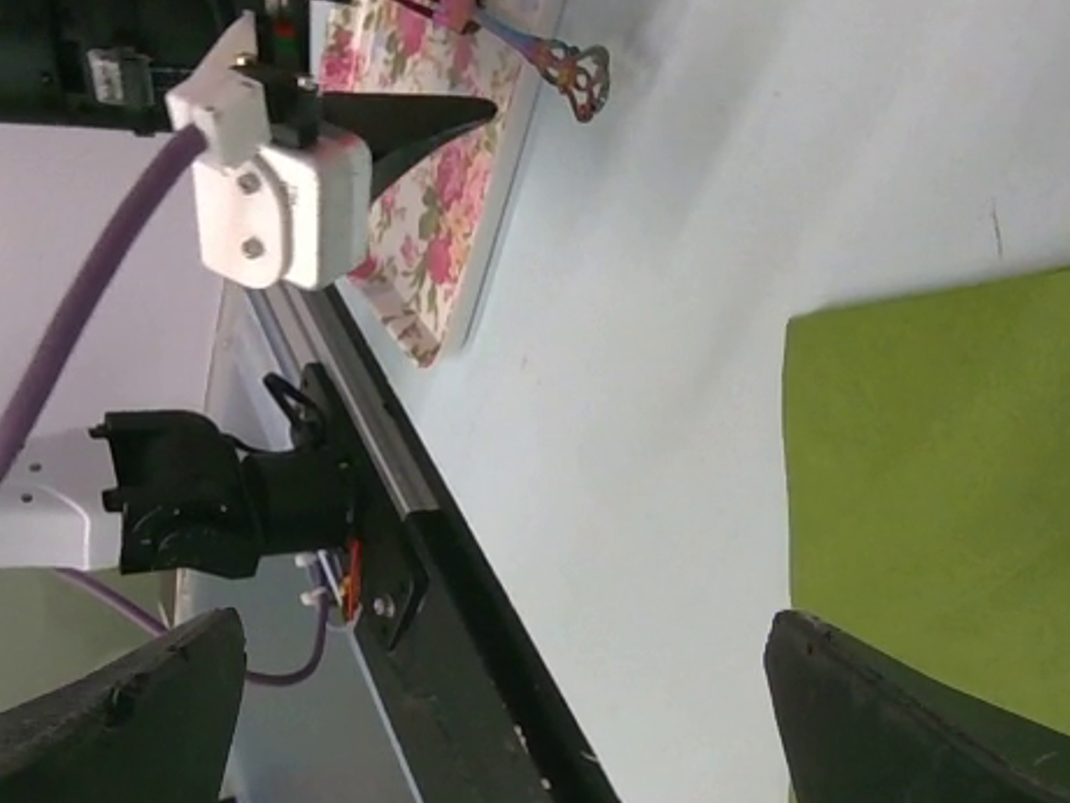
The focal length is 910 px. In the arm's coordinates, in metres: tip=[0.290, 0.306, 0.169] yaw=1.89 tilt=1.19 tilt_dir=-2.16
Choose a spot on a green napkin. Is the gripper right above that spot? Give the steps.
Green napkin: at (1017, 452)
Going straight down, the gripper lands at: (1005, 561)
Error right in the picture ≈ 0.004 m
Error up in the picture ≈ 0.027 m
Picture right, in the arm's axes = (cos(yaw), sin(yaw)) = (cos(1.89), sin(1.89)) = (-0.314, 0.949)
Picture up, in the arm's axes = (-sin(yaw), cos(yaw)) = (-0.949, -0.314)
Move = error right · picture right + error up · picture up = 0.004 · (-0.314, 0.949) + 0.027 · (-0.949, -0.314) = (-0.027, -0.005) m
Target = tip + move = (0.290, 0.306) + (-0.027, -0.005) = (0.263, 0.301) m
Distance to move = √((-0.027)² + (-0.005)²) = 0.027 m
Lined up (within 0.02 m)? 0.027 ≥ 0.02, so no
